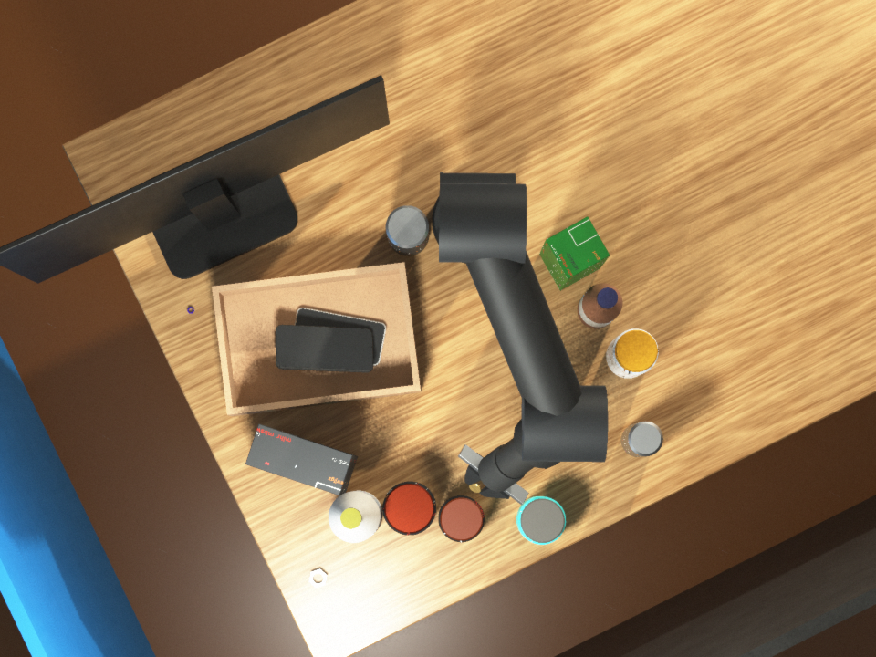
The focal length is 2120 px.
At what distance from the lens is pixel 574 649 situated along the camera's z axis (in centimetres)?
392.3

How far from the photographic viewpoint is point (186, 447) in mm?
3996

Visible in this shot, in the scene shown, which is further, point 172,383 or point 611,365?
point 172,383

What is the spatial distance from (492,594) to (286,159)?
113.2cm

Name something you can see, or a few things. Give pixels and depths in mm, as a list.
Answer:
- monitor (213, 190): 3085 mm
- can (407, 230): 3240 mm

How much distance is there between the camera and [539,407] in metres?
2.86

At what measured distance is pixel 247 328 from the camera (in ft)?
10.99

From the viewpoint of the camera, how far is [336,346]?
130.32 inches

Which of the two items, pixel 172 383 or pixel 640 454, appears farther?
pixel 172 383

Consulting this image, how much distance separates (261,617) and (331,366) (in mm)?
849

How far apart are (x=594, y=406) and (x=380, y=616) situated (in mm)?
641

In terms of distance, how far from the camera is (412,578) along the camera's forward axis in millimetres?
3324

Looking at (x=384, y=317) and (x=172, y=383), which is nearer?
(x=384, y=317)

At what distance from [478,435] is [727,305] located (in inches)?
17.49

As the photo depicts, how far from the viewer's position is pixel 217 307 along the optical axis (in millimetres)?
3279

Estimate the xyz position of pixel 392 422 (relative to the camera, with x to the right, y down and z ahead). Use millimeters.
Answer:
(-71, 149, 3341)

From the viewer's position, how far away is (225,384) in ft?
10.73

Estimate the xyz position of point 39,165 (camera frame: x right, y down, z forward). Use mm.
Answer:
(-756, -309, 4033)
